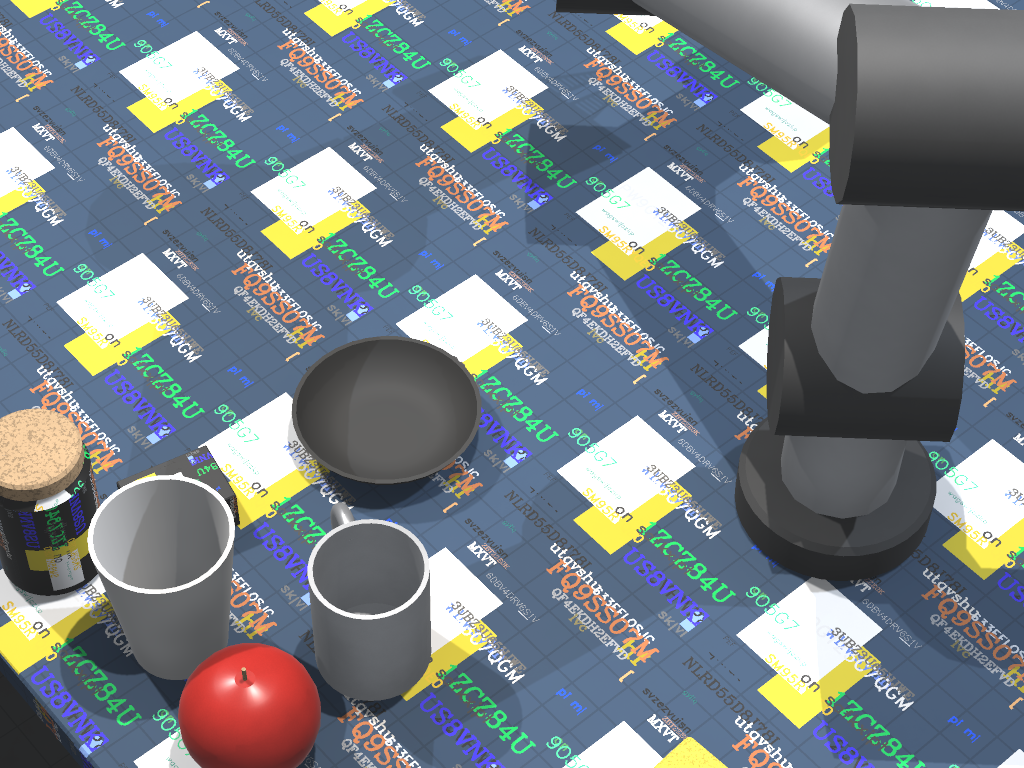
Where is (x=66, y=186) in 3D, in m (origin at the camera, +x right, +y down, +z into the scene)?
(-0.324, -0.144, 1.612)

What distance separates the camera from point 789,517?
1.388 metres

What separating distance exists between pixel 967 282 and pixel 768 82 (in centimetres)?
43.5

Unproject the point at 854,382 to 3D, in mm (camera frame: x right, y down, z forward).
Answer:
(197, -1, 1276)

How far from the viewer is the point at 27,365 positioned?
1503mm

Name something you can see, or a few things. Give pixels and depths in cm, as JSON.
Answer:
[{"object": "mug", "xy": [370, 585], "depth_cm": 136.4}, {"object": "cup", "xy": [165, 554], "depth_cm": 134.8}]

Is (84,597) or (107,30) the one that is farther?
(107,30)

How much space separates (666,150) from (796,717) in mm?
490

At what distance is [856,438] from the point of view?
1327 mm

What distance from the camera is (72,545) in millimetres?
1347

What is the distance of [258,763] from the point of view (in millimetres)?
1255

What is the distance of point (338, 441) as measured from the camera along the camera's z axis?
4.789ft

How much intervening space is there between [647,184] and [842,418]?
38.0cm

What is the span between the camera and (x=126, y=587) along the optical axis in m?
1.254

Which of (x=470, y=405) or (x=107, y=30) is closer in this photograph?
(x=470, y=405)

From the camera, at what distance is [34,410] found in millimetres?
1332

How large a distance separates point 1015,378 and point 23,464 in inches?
26.22

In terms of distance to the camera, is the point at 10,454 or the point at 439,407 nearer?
the point at 10,454
